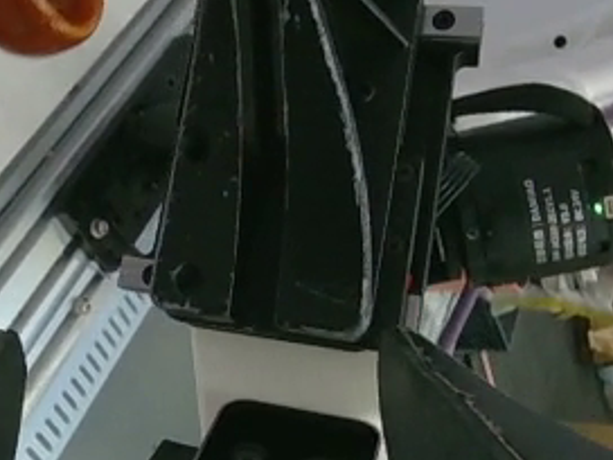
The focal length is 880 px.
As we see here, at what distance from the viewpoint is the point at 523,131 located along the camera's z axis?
12.30 inches

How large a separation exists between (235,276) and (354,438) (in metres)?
0.050

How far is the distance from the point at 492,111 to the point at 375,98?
13.3cm

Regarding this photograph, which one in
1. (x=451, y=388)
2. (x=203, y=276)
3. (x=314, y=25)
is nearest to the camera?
(x=451, y=388)

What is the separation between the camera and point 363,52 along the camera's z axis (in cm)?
22.6

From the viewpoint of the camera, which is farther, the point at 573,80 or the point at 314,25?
the point at 573,80

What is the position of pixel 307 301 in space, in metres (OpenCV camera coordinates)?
(0.000, 0.017, 0.208)

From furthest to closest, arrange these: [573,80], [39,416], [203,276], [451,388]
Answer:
[39,416]
[573,80]
[203,276]
[451,388]

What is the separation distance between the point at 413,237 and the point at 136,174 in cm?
41.5

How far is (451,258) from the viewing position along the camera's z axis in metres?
0.315

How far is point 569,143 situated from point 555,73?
128 mm

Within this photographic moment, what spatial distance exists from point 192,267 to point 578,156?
15.4cm

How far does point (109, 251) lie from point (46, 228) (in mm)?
49

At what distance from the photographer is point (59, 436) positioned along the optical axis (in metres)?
0.554

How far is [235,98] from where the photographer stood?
0.202 metres

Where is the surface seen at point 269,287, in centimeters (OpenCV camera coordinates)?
(-0.9, 1.4, 21.4)

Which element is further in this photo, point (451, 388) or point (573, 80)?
point (573, 80)

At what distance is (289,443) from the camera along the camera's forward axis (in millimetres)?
218

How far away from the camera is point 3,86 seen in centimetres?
52.5

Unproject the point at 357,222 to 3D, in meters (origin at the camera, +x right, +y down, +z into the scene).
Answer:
(0.011, -0.002, 0.205)

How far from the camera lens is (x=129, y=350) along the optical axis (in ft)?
2.019

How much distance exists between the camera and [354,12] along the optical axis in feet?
0.711

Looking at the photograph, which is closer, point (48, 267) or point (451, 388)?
point (451, 388)
